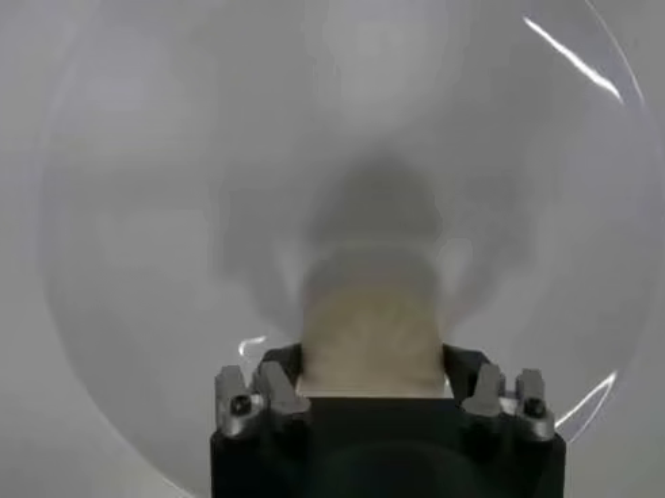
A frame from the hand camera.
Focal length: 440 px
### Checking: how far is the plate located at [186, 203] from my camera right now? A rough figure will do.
23 cm

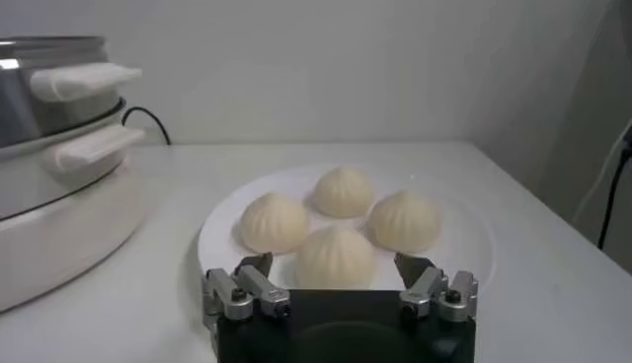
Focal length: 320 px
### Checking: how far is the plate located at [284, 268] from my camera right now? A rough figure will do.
33 cm

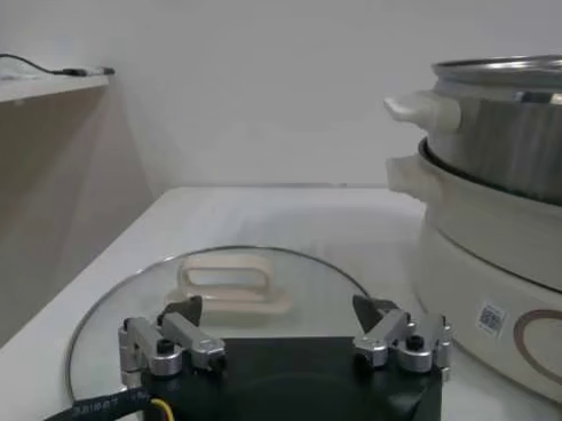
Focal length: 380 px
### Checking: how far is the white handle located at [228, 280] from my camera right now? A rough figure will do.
35 cm

